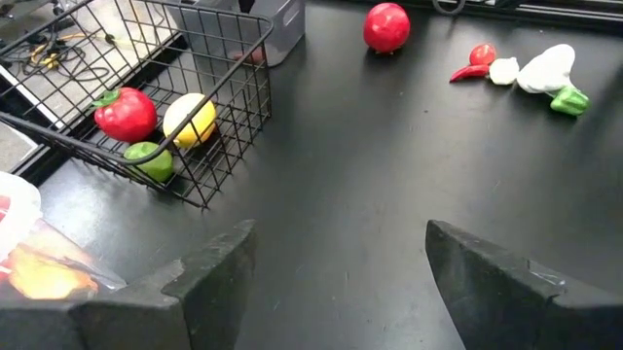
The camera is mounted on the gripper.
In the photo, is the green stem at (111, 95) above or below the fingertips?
Above
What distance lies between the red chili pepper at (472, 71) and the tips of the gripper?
423 mm
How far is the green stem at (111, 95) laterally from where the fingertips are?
Left: 263 mm
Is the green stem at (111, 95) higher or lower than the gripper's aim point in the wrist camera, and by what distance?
Up: 19 mm
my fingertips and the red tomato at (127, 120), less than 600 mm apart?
Yes
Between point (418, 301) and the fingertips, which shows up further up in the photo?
The fingertips
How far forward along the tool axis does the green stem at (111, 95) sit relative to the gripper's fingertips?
302 mm
